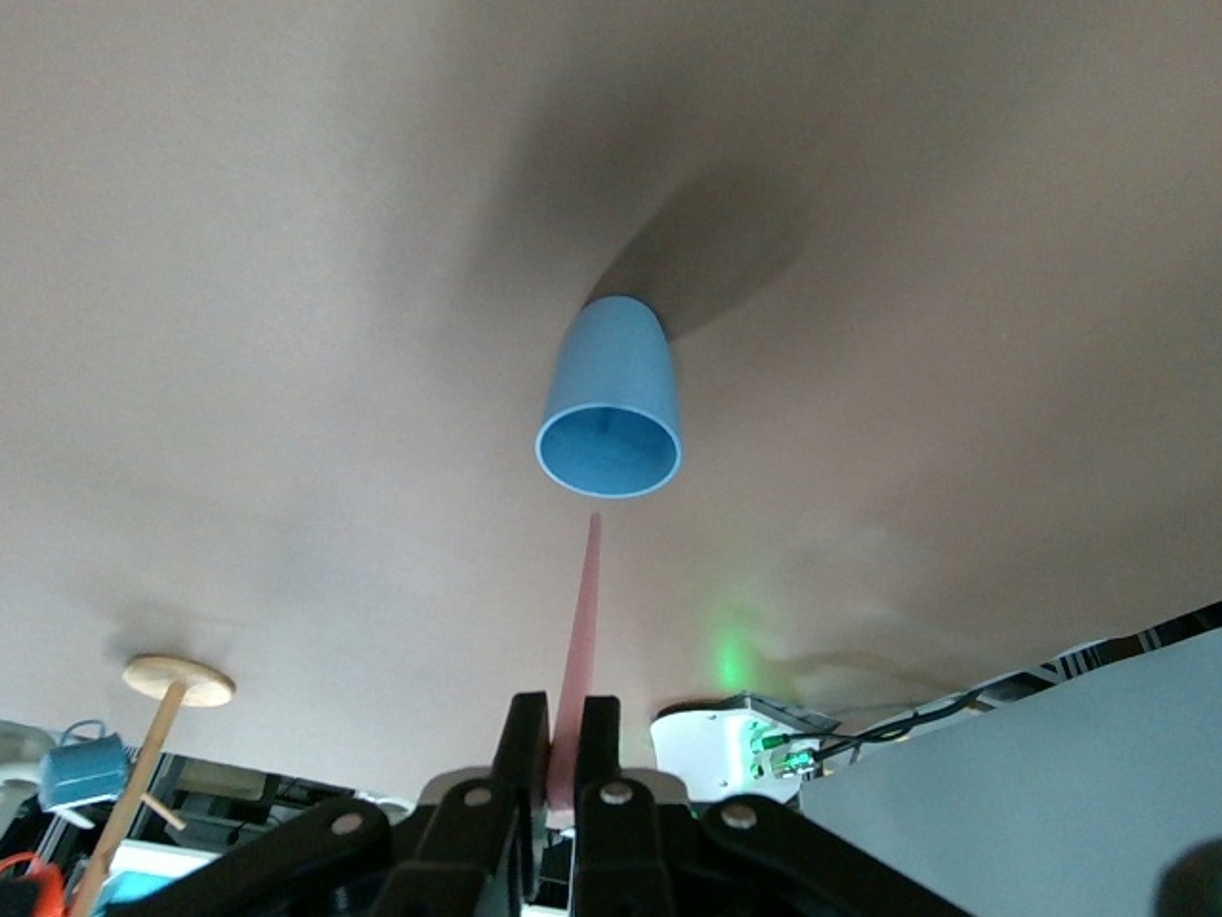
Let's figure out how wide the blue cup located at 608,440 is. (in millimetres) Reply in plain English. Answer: The estimated width of the blue cup located at 608,440 is 67mm.
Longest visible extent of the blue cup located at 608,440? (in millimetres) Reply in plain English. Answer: The span of the blue cup located at 608,440 along its longest direction is 117mm.
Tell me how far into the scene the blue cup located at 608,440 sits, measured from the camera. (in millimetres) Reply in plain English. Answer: The camera sees the blue cup located at 608,440 at a depth of 434mm.
